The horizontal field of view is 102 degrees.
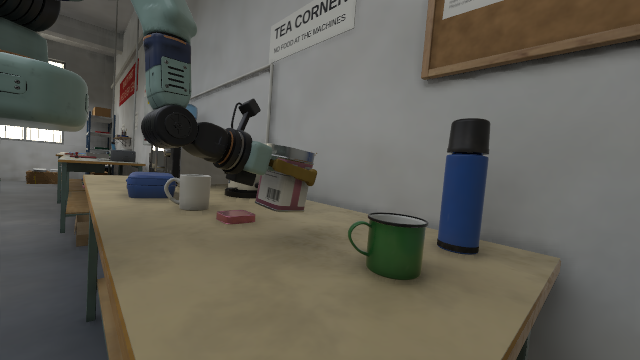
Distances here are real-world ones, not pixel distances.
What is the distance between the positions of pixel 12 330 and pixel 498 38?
2.420 m

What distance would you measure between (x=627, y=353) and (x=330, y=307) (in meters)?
0.631

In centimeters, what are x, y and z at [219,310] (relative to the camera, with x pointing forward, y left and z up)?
(25.9, 9.9, -12.9)

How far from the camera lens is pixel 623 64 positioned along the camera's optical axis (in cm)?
50.3

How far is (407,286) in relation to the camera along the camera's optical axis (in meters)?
0.348

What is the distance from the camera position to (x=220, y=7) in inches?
76.70

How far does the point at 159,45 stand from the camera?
1.009 ft

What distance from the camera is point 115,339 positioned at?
1.032 m

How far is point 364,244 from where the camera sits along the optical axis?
52.7cm

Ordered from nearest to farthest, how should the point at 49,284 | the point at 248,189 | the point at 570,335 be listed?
the point at 570,335 < the point at 248,189 < the point at 49,284

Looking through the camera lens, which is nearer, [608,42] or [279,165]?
[279,165]

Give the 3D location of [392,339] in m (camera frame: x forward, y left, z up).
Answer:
(0.236, -0.065, -0.143)

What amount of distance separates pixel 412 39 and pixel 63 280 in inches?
104.98

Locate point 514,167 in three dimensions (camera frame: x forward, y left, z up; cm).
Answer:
(62.4, -46.2, 3.0)

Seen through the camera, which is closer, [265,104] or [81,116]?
[81,116]

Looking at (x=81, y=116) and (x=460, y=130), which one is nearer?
(x=81, y=116)

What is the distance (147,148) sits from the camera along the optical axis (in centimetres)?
381.7

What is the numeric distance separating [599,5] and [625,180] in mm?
346

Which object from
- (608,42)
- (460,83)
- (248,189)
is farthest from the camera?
(248,189)

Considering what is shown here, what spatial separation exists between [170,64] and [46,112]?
18.8cm

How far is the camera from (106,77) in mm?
7590

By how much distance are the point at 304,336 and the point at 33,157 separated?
388.76 inches

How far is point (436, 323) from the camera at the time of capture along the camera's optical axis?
26.6 cm
